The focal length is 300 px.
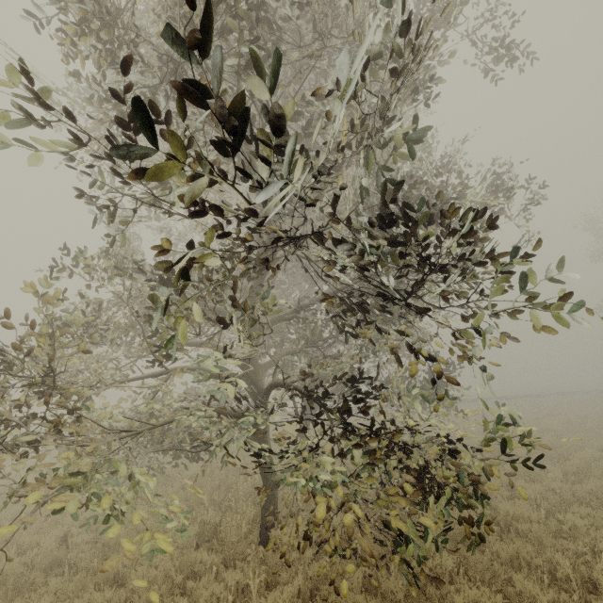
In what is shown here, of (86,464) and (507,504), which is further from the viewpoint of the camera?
(507,504)

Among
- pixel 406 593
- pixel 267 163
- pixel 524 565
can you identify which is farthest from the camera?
pixel 524 565

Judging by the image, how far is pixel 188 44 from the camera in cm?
96

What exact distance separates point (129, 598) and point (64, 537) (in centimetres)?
435

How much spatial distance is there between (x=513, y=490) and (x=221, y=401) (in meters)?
10.7

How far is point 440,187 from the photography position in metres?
7.80

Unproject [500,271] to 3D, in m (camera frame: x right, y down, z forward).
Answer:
(1.82, -0.27, 2.76)

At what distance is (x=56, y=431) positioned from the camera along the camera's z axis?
4117 millimetres

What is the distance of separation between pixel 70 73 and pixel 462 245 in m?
5.27

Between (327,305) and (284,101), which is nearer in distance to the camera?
(327,305)

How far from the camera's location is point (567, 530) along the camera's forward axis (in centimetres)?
647

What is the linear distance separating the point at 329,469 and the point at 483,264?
2.80m

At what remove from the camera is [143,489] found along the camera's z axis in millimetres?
3393

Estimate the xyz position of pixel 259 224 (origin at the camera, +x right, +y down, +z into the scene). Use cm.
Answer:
(-28, -51, 200)

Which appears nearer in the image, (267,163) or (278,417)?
(267,163)

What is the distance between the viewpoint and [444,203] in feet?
17.4

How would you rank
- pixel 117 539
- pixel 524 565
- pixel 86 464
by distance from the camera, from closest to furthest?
pixel 86 464 → pixel 524 565 → pixel 117 539

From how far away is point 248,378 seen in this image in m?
7.43

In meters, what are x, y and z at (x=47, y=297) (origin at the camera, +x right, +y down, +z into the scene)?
(-3.16, -0.05, 3.75)

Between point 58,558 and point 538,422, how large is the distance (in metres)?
22.4

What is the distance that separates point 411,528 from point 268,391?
11.7 ft

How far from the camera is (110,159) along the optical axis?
2.11m

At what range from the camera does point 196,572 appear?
6.05 m
